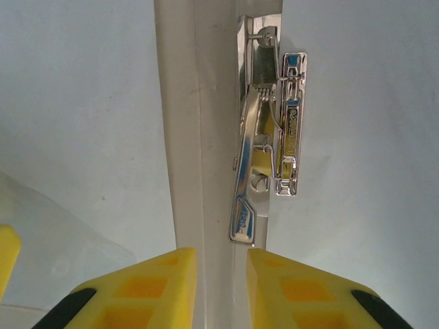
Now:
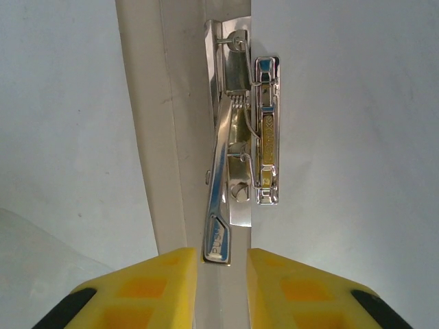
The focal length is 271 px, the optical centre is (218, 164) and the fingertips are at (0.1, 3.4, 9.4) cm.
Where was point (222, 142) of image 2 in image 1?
[249, 131]
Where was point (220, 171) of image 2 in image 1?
[247, 157]
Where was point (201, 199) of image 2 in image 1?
[219, 188]
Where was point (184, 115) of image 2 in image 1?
[210, 106]
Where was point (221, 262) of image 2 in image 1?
[246, 242]
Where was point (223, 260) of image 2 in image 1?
[248, 240]
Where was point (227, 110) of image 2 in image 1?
[254, 102]
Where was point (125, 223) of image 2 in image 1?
[147, 208]
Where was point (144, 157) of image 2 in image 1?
[169, 146]
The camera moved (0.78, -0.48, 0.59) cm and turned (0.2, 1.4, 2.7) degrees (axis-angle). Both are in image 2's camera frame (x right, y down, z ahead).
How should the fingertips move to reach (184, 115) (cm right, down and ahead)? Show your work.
In image 1: (210, 106)
Lens distortion: small
Corrected for the turn = (210, 106) rotated by (-0.2, -1.4, -2.7) degrees = (201, 108)
Parallax in x = 201 − 184 = 17 px
Pixels from centre = 201 − 218 = -17 px
Depth = (focal length × move right − pixels from centre × move ahead) / parallax = (271 × 0.78 − (-17) × 0.59) / 17 = (211.38 − (-10.03)) / 17 = 221.41 / 17 = 13.0 cm
Right of the camera = (x − centre x) × depth / focal length = (184 − 218) × 13.0 / 271 = -1.6 cm
Down from the camera = (y − centre y) × depth / focal length = (115 − 164) × 13.0 / 271 = -2.4 cm
From the fingertips = (right, down, depth) − fingertips = (-1.6, -2.4, 13.0) − (0.1, 3.4, 9.4) = (-1.7, -5.8, 3.6) cm
Between the fingers? no
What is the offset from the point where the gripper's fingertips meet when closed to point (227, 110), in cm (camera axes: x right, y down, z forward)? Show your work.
In image 1: (254, 102)
Lens distortion: small
Corrected for the turn = (254, 102) rotated by (-0.2, -1.4, -2.7) degrees = (244, 102)
Parallax in x = 244 − 227 = 17 px
Pixels from centre = 244 − 218 = 26 px
Depth = (focal length × move right − pixels from centre × move ahead) / parallax = (271 × 0.78 − 26 × 0.59) / 17 = (211.38 − 15.34) / 17 = 196.04 / 17 = 11.5 cm
Right of the camera = (x − centre x) × depth / focal length = (227 − 218) × 11.5 / 271 = 0.4 cm
Down from the camera = (y − centre y) × depth / focal length = (110 − 164) × 11.5 / 271 = -2.3 cm
From the fingertips = (right, down, depth) − fingertips = (0.4, -2.3, 11.5) − (0.1, 3.4, 9.4) = (0.3, -5.7, 2.1) cm
Between the fingers? no
